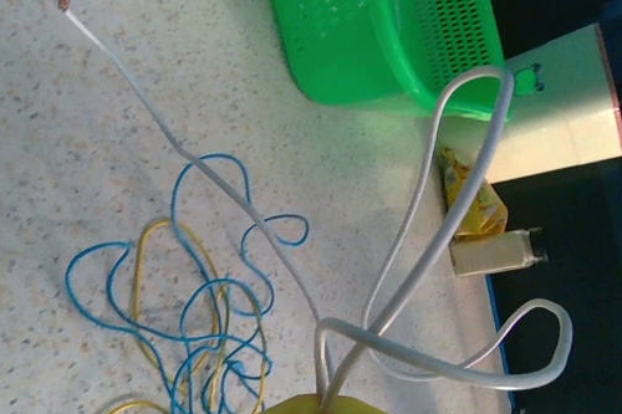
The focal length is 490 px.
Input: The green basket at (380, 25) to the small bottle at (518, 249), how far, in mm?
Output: Approx. 348 millimetres
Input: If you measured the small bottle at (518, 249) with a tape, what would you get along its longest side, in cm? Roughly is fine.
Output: Approx. 10 centimetres
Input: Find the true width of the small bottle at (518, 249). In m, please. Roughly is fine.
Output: Approx. 0.04 metres
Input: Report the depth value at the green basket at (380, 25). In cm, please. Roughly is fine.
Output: Approx. 29 centimetres
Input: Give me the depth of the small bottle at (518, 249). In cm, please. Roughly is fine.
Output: Approx. 55 centimetres
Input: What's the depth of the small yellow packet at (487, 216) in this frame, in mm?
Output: Approx. 560 millimetres
